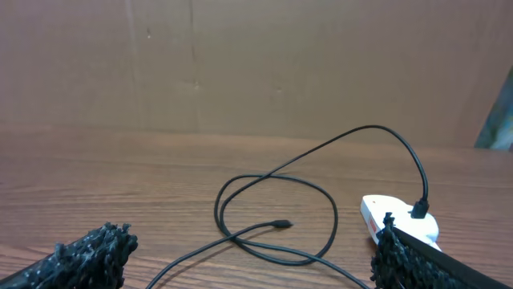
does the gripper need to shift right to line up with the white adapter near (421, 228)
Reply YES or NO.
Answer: YES
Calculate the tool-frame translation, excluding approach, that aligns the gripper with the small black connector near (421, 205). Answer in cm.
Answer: The in-plane displacement from the gripper axis to the small black connector near (421, 205) amounts to 18.6 cm to the right and 11.3 cm down.
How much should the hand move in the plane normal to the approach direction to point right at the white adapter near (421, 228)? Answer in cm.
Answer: The sideways and vertical offset from the gripper's axis to the white adapter near (421, 228) is 18.4 cm to the right and 13.3 cm down.
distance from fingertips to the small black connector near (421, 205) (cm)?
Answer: The small black connector near (421, 205) is 27.3 cm away.
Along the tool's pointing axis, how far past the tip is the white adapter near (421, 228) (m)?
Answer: 0.150 m.
